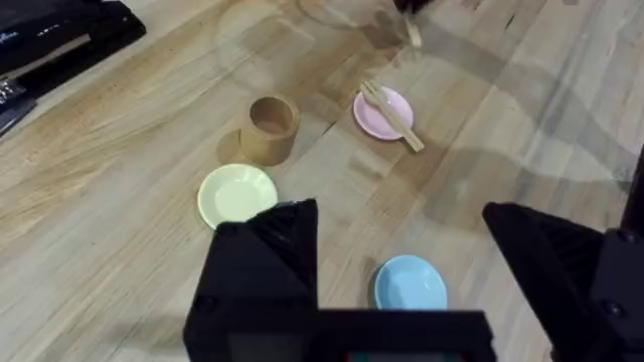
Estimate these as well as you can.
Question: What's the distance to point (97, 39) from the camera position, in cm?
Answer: about 40 centimeters

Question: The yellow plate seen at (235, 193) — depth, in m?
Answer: about 0.38 meters

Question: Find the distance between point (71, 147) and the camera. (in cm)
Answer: about 37 centimeters

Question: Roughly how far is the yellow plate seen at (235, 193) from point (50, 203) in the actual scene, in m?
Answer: about 0.17 meters

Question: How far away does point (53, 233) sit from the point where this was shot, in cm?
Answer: about 33 centimeters

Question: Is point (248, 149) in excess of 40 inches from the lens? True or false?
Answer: false

